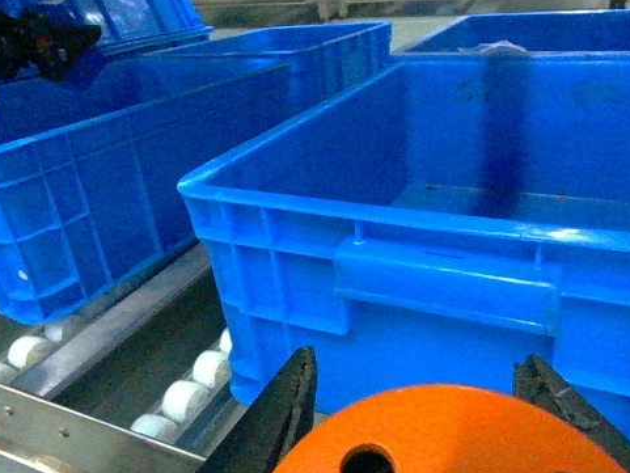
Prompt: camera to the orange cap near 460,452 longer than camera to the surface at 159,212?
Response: Nope.

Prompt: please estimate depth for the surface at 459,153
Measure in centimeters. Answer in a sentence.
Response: The camera sees the surface at 459,153 at a depth of 66.0 cm.

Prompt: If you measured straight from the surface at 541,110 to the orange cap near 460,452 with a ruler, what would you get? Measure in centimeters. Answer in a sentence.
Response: The surface at 541,110 and the orange cap near 460,452 are 60.9 cm apart.

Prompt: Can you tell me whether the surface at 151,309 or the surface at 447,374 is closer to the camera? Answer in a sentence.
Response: For the surface at 151,309 versus the surface at 447,374, closer to the camera is the surface at 447,374.

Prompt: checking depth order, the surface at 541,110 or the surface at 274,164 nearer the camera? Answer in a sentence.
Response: Of the surface at 541,110 and the surface at 274,164, the shallower in depth is the surface at 274,164.

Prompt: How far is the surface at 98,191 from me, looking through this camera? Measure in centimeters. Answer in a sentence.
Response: The surface at 98,191 has a depth from the camera of 51.6 cm.

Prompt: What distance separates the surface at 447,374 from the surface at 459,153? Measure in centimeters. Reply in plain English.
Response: Straight-line distance, the surface at 447,374 to the surface at 459,153: 43.0 cm.

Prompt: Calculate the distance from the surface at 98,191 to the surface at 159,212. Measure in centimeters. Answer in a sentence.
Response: The surface at 98,191 and the surface at 159,212 sit about 7.7 cm from each other.

